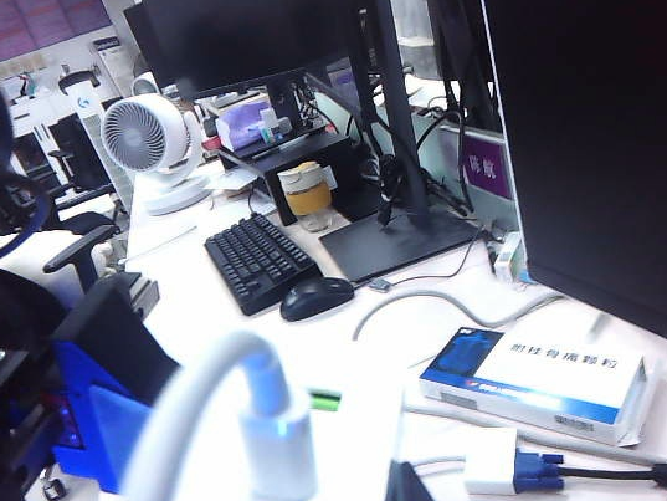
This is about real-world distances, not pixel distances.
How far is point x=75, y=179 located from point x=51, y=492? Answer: 317.1 centimetres
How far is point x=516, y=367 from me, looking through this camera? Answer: 54.5 centimetres
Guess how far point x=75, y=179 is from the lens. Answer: 453.7 centimetres
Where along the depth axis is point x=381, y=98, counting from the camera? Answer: 87.1 centimetres
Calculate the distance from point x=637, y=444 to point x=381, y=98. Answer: 59.7 centimetres
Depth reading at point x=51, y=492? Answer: 189.8 centimetres
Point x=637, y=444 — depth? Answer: 45.1 centimetres
